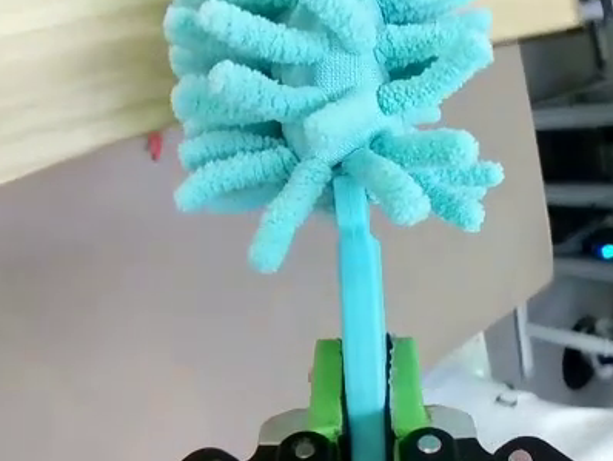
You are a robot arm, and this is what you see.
(1) Is the camera closer to the spot at pixel <310, 329> than to the spot at pixel <119, 196>?
A) No
B) Yes
Solution: A)
(2) I'd like the distance from the camera to the spot at pixel <385, 238>.
A) 0.649m
B) 1.738m
C) 1.062m
D) 2.843m
Solution: A)
(3) distance the spot at pixel <610, 261> and the spot at pixel <304, 74>
A) 2.053m
B) 3.519m
Solution: A)
(4) From the camera's point of view, is the spot at pixel <73, 164> or the spot at pixel <304, 74> farther away?
A) the spot at pixel <73, 164>
B) the spot at pixel <304, 74>
Solution: A)
(5) Which is farther from the spot the photo was taken from, the spot at pixel <610, 261> or the spot at pixel <399, 113>?
A) the spot at pixel <610, 261>
B) the spot at pixel <399, 113>
Solution: A)
(6) Can you measure the spot at pixel <310, 329> to the spot at pixel <399, 113>?
A) 0.241m
B) 0.495m
Solution: B)
